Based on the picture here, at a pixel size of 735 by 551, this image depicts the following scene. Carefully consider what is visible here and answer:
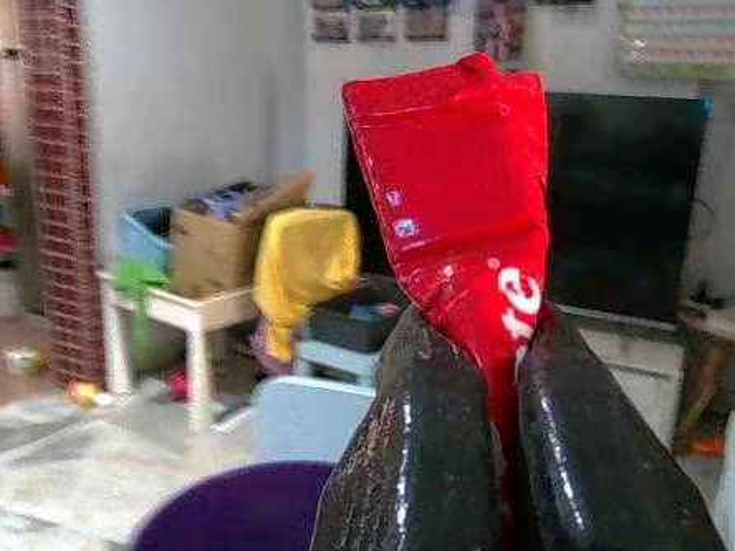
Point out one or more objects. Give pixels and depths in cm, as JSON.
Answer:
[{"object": "red wrapper", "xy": [464, 197], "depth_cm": 9.4}]

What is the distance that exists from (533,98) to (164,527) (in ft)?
2.053

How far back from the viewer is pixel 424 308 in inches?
3.42

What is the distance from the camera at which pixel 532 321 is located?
0.269ft

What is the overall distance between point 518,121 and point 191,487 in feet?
2.076

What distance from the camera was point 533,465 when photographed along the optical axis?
2.48 inches

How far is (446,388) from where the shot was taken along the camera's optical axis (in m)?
0.066

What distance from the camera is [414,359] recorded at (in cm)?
7.4

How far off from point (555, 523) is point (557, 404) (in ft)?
0.040

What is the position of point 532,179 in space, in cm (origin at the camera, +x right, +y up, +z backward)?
(2.4, 1.4, -9.5)

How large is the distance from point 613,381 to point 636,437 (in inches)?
0.42

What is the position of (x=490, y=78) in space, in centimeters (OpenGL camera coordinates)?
(1.9, 3.1, -10.4)

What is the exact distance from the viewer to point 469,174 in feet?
0.310

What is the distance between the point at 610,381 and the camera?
7.3cm

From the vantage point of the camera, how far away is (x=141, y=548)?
23.79 inches
